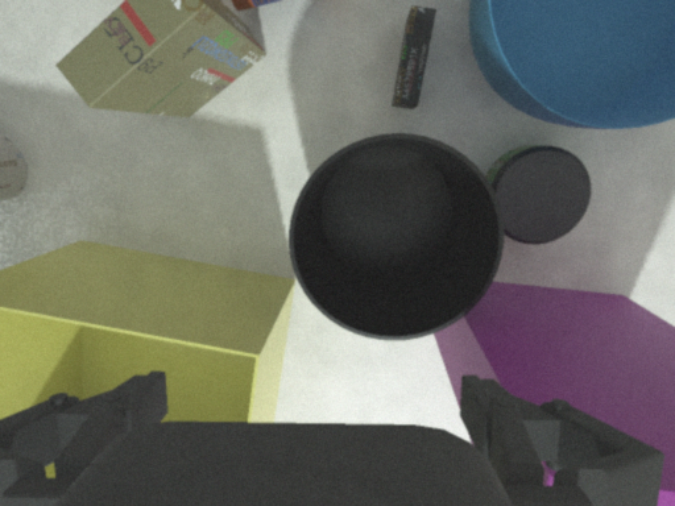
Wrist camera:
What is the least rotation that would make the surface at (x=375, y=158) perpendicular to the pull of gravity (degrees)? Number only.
0
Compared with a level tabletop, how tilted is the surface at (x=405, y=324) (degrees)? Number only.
88
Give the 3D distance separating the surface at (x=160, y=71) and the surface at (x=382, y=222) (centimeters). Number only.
22.1
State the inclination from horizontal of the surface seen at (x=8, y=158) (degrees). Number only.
90
